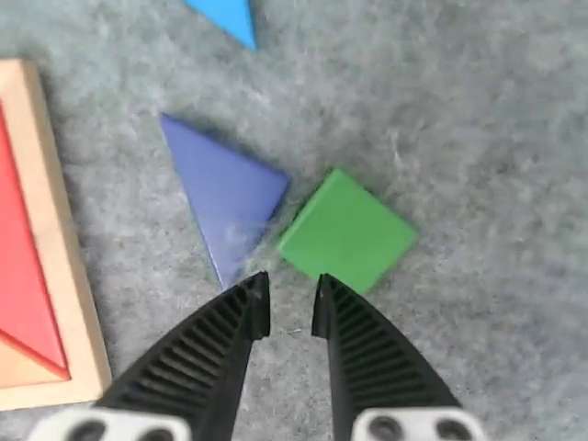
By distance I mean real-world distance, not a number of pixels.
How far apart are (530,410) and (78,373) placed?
174 millimetres

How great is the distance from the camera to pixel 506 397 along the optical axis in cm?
16.4

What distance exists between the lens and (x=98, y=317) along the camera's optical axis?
0.160m

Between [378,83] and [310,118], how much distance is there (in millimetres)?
25

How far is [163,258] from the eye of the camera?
0.154 m

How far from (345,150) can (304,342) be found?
0.244ft

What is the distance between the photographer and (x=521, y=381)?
16.2cm

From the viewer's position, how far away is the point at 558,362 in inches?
6.30

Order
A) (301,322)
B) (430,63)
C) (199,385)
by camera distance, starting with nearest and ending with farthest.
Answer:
1. (199,385)
2. (430,63)
3. (301,322)

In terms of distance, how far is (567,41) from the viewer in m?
0.134

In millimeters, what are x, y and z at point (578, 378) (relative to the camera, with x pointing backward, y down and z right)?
(-161, 63, 112)

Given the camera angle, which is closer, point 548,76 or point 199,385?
point 199,385

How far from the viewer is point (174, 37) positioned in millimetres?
136

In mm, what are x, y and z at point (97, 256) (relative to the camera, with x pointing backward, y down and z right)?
(-154, 15, -71)

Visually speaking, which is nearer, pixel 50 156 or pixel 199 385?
pixel 199 385

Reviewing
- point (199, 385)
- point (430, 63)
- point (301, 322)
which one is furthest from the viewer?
point (301, 322)

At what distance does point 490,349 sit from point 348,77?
0.373 feet

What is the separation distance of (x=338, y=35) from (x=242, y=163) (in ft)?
0.170

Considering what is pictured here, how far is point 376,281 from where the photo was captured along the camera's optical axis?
0.154 meters

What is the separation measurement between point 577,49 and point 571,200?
50 mm

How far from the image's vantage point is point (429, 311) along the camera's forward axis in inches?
6.14

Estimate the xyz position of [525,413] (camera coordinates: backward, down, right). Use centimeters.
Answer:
(-16.6, 7.9, 9.3)
